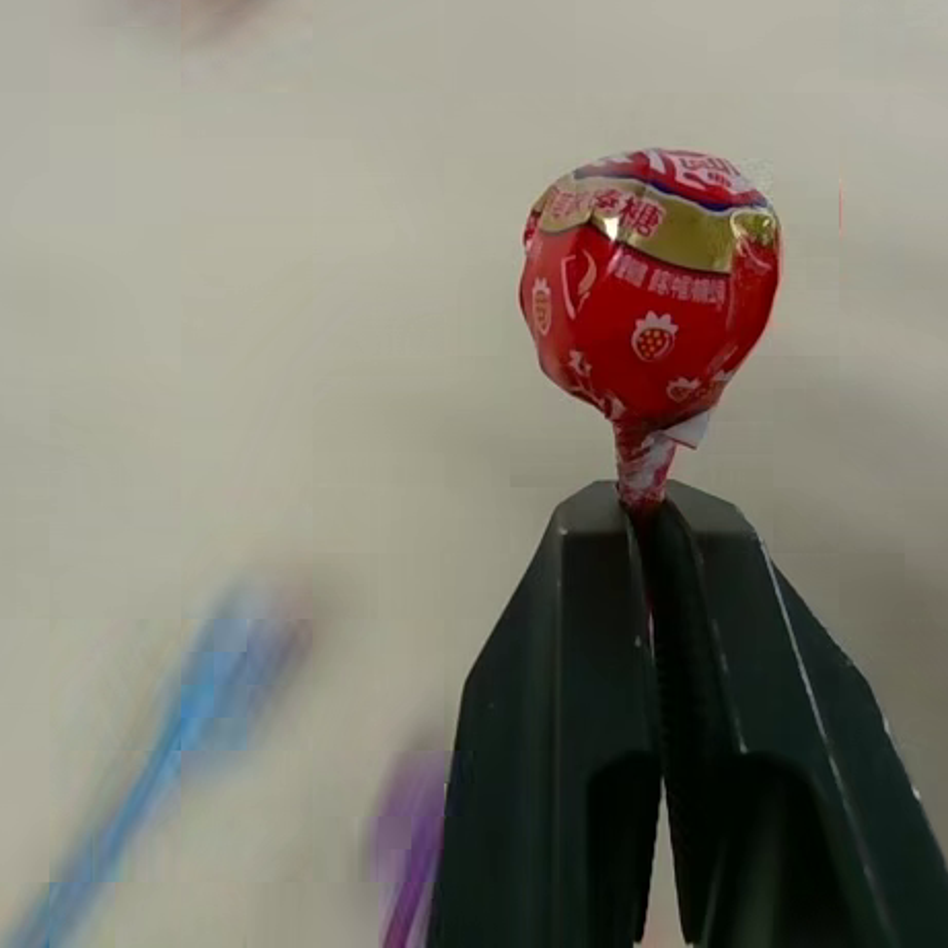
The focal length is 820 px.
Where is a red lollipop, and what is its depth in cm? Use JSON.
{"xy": [646, 280], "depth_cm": 7.5}
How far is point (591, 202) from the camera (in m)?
0.078
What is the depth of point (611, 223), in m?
0.076
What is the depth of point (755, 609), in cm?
7.0
